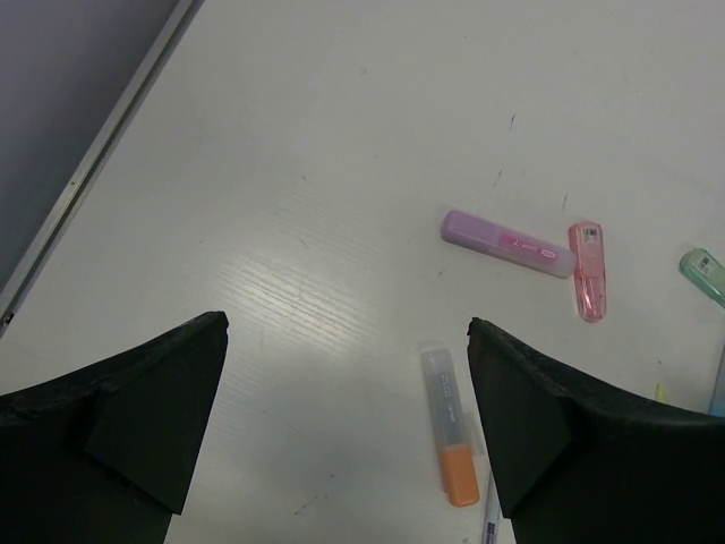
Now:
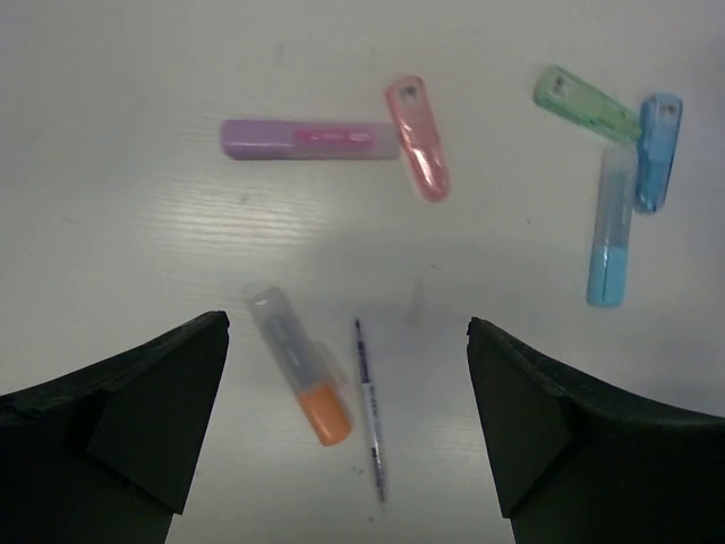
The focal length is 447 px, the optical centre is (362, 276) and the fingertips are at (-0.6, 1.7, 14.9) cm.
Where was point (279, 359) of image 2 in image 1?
[432, 413]
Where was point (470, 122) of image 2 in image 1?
[628, 270]
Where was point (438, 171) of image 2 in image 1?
[600, 300]
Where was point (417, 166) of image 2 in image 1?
[582, 290]
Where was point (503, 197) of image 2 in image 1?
[644, 336]
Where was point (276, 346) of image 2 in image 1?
[436, 400]
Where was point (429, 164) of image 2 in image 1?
[594, 292]
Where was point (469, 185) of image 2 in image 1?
[618, 318]
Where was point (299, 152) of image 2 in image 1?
[498, 251]
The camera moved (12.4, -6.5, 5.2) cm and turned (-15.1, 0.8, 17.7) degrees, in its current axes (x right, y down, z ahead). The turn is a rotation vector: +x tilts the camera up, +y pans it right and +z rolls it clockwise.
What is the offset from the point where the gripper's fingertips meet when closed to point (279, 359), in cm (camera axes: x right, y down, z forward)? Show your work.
Same point in image 1: (432, 413)
Lens distortion: small
Without the rotation = (432, 413) rotated by (15.1, -0.8, -17.7) degrees = (442, 267)
Disparity in x = 442 - 279 = 163 px
Pixels from centre = 442 - 362 = 80 px
Depth = (focal length * move right - pixels from centre * move ahead) / disparity = (447 * 12.4 - 80 * 5.2) / 163 = (5542.8 - 416) / 163 = 5126.8 / 163 = 31.5 cm
Right of the camera = (x - centre x) * depth / focal length = (279 - 362) * 31.5 / 447 = -5.8 cm
Down from the camera = (y - centre y) * depth / focal length = (359 - 276) * 31.5 / 447 = 5.8 cm
Offset = (right, down, depth) - fingertips = (-5.8, 5.8, 31.5) - (-0.6, 1.7, 14.9) = (-5.2, 4.1, 16.6) cm
Would the fingertips close on that exact spot? no
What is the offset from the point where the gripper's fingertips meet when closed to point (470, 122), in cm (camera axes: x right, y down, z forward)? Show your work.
Same point in image 1: (628, 270)
Lens distortion: small
Without the rotation = (628, 270) rotated by (15.1, -0.8, -17.7) degrees = (603, 65)
Disparity in x = 603 - 470 = 133 px
Pixels from centre = 603 - 362 = 241 px
Depth = (focal length * move right - pixels from centre * move ahead) / disparity = (447 * 12.4 - 241 * 5.2) / 133 = (5542.8 - 1253.2) / 133 = 4289.6 / 133 = 32.3 cm
Right of the camera = (x - centre x) * depth / focal length = (470 - 362) * 32.3 / 447 = 7.8 cm
Down from the camera = (y - centre y) * depth / focal length = (122 - 276) * 32.3 / 447 = -11.1 cm
Offset = (right, down, depth) - fingertips = (7.8, -11.1, 32.3) - (-0.6, 1.7, 14.9) = (8.4, -12.8, 17.4) cm
Would the fingertips close on that exact spot? no
